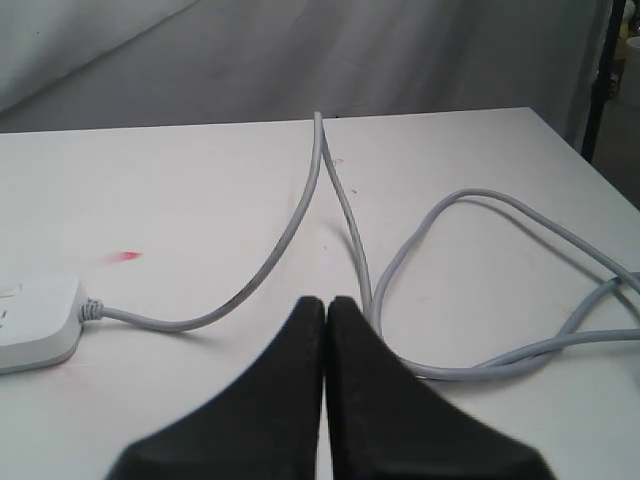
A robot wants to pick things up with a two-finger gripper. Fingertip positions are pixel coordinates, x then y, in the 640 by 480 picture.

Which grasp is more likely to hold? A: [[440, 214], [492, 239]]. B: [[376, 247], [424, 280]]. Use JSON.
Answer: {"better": "B", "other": "misses"}

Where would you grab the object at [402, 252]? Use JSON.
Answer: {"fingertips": [[381, 258], [416, 267]]}

